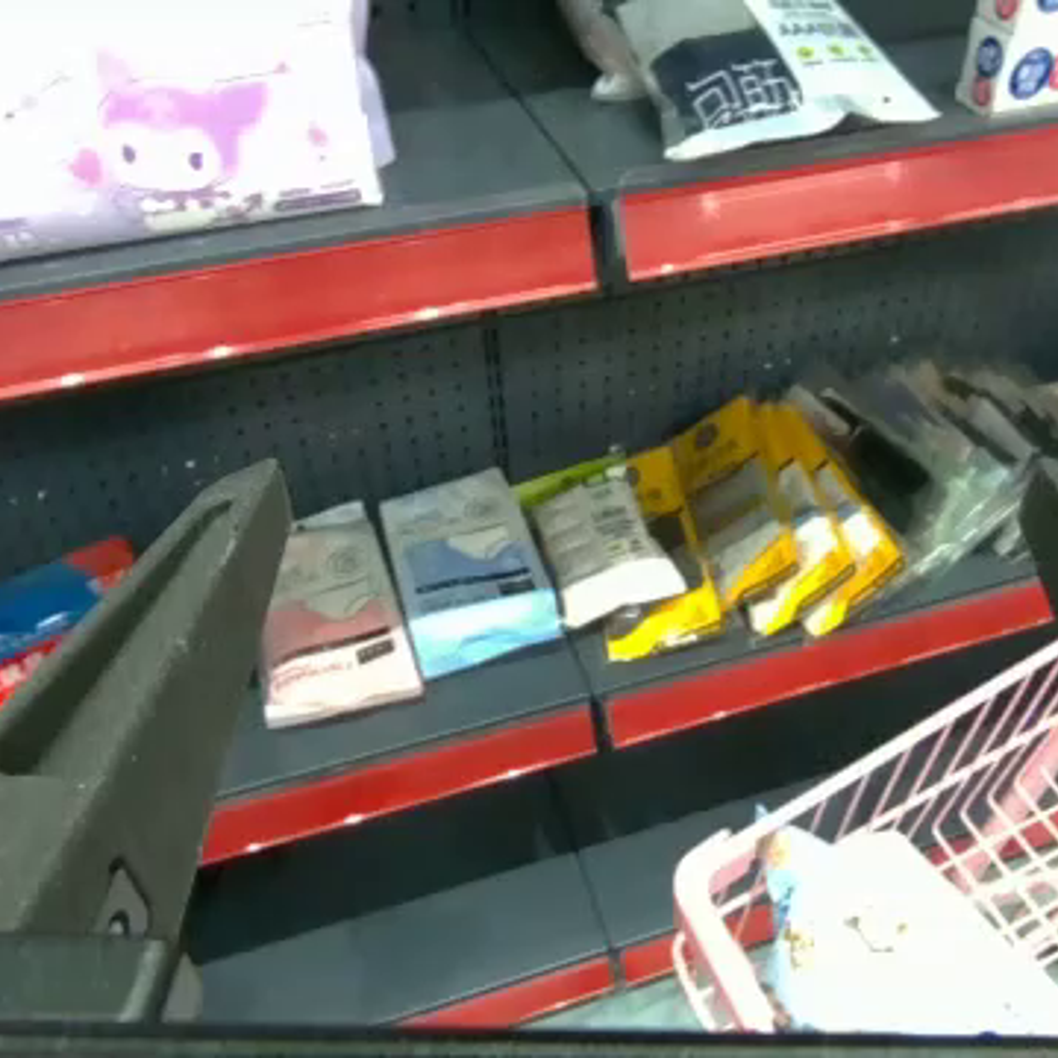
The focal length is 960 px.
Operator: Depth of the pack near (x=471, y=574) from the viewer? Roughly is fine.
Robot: 0.78 meters.
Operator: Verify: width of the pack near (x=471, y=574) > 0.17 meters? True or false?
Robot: False.
